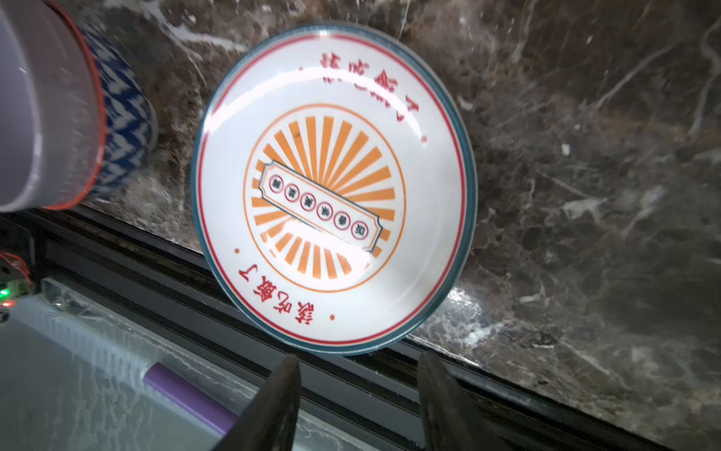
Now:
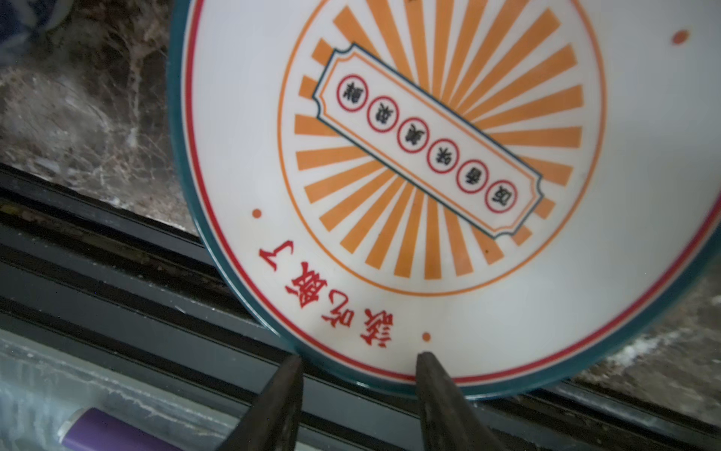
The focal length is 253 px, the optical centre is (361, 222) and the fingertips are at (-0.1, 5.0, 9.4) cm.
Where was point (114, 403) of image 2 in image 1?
[169, 360]
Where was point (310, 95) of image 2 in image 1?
[257, 187]
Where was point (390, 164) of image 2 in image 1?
[299, 218]
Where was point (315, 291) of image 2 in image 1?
[270, 292]
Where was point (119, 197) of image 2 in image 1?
[174, 237]
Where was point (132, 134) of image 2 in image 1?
[180, 204]
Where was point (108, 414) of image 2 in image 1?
[165, 366]
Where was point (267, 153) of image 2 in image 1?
[239, 218]
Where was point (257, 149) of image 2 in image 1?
[235, 213]
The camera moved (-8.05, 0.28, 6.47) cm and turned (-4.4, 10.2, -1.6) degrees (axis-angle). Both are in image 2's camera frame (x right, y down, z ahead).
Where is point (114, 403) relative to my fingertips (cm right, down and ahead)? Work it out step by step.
Match in image 1: (169, 360)
Lens distortion: small
With the camera's turn undone = (169, 360) rotated by (4.4, -10.2, 1.6) degrees = (92, 350)
Disparity in y = 350 - 403 = -53 px
Pixels from centre = 350 - 222 = 128 px
Depth = (focal length · move down - pixels from centre · move ahead) / disparity = (253 · 0.28 - 128 · 6.47) / (-53) = (70.84 - 828.16) / (-53) = -757.32 / (-53) = 14.3 cm
Right of the camera ≈ -14.0 cm
Down from the camera ≈ 9.5 cm
Offset = (right, down, depth) - fingertips = (-14.0, 9.5, 14.3) - (-0.1, 5.0, 9.4) = (-13.9, 4.5, 4.9) cm
Is that point where the fingertips would close? no
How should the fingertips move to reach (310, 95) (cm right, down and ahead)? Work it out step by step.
Match in image 1: (257, 187)
Lens distortion: small
With the camera's turn undone = (257, 187) rotated by (4.4, -10.2, 1.6) degrees = (199, 159)
Disparity in x = 199 - 310 = -111 px
Pixels from centre = 199 - 361 = -162 px
Depth = (focal length · move right - pixels from centre · move ahead) / disparity = (253 · (-8.05) - (-162) · 6.47) / (-111) = (-2036.65 - (-1048.14)) / (-111) = -988.51 / (-111) = 8.9 cm
Right of the camera ≈ -1.8 cm
Down from the camera ≈ -4.2 cm
Offset = (right, down, depth) - fingertips = (-1.8, -4.2, 8.9) - (-0.1, 5.0, 9.4) = (-1.7, -9.2, -0.5) cm
Is that point where the fingertips would close? no
